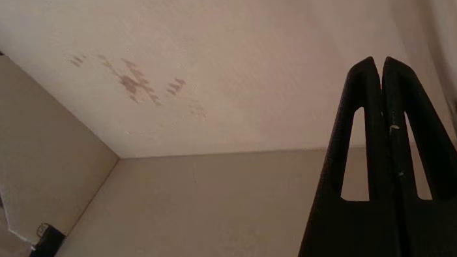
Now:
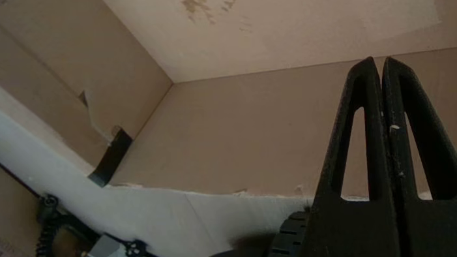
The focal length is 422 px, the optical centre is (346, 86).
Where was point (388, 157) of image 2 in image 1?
on the gripper
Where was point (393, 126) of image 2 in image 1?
on the gripper
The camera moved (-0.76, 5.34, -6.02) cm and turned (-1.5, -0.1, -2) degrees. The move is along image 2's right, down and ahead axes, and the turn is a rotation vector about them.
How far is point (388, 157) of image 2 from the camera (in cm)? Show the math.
In image 1: it moves with the camera, so can't triangulate
Depth ≈ 9.7 cm
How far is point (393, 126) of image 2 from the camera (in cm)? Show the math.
In image 1: it moves with the camera, so can't triangulate
Depth ≈ 10.2 cm
